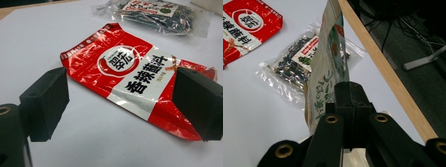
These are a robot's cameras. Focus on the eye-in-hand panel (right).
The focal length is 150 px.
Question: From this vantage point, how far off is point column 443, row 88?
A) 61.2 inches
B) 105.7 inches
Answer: A

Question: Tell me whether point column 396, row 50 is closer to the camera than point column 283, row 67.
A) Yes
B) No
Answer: B

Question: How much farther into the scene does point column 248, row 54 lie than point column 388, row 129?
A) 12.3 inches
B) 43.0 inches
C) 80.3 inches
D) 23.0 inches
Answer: A

